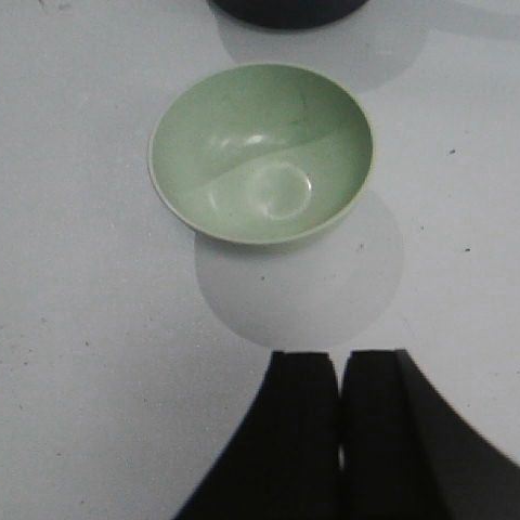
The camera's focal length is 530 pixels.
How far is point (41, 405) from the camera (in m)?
0.303
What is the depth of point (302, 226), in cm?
35.8
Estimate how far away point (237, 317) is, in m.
0.328
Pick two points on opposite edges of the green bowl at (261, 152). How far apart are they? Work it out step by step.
True size: about 13.4 cm
Edges: (148, 154), (372, 154)
Size in the image = 372 - 148 = 224 px
